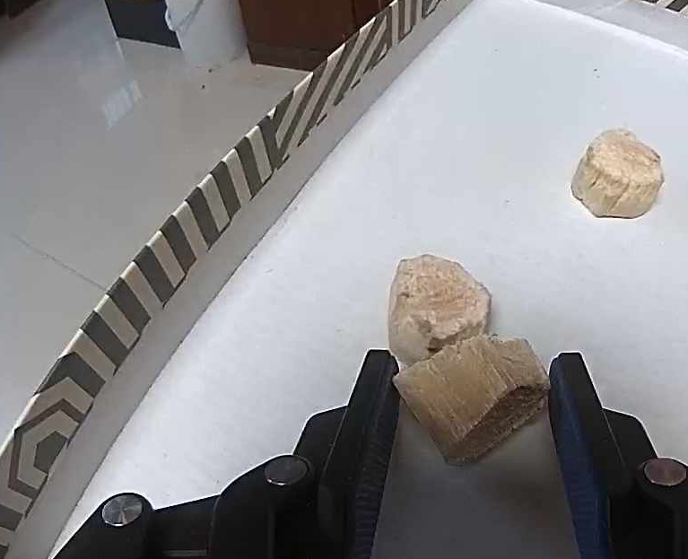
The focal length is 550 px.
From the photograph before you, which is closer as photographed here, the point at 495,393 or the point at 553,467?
the point at 495,393

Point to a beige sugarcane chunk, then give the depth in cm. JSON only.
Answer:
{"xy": [473, 401], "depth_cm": 10.1}

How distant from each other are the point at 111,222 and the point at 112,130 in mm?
422

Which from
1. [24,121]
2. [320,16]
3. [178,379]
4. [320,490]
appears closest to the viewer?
[320,490]

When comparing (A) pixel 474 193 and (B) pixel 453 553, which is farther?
(A) pixel 474 193

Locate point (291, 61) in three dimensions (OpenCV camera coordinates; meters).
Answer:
(-0.183, -0.655, 1.603)

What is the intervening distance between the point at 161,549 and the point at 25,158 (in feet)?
6.332

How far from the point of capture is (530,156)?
18.1 centimetres

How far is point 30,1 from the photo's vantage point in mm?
2695

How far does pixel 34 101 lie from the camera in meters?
1.864

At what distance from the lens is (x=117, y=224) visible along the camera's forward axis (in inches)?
52.69

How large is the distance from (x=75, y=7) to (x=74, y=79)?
2.961ft

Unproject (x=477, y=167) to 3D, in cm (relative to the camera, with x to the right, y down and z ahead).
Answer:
(4.5, -3.8, 18.0)

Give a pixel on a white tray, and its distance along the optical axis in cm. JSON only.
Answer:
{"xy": [568, 73], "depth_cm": 20.8}

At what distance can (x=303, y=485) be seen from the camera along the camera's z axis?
8.0 cm

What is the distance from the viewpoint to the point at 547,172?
0.177m

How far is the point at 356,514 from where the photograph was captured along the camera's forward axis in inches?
3.10

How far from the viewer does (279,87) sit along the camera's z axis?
157.3 cm

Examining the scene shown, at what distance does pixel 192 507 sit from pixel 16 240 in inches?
63.03
